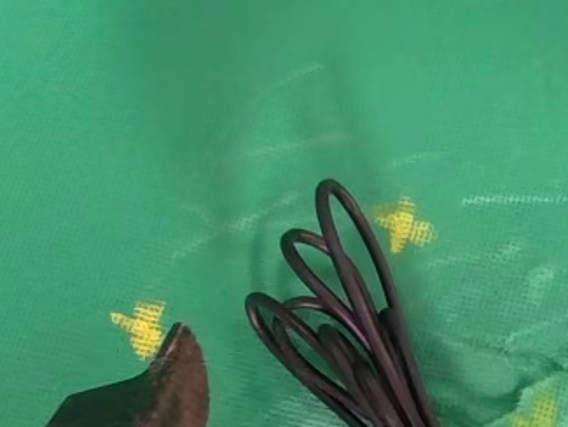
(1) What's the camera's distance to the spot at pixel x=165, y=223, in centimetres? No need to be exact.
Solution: The spot at pixel x=165, y=223 sits about 20 cm away.
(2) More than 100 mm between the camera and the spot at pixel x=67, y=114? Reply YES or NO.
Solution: YES
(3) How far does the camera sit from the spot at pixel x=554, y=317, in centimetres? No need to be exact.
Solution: It's roughly 19 cm from the lens.
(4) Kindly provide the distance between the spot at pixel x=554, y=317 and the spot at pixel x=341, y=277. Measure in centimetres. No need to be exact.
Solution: I get 6 cm.
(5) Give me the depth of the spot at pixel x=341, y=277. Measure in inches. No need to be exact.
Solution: Looks like 7 in.
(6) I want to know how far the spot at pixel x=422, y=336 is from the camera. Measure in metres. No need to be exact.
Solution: Depth: 0.19 m.
